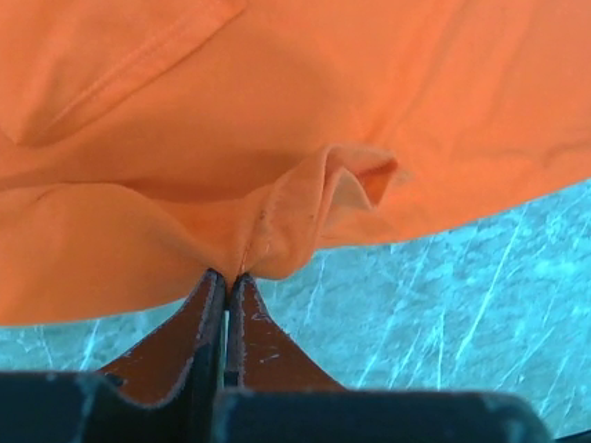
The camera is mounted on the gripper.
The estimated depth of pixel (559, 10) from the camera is 40.7 cm.
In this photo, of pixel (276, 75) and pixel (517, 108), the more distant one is pixel (517, 108).
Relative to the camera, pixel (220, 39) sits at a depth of 29.7 cm.
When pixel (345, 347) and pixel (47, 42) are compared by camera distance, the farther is pixel (345, 347).
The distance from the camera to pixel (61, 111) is 26.1 cm.
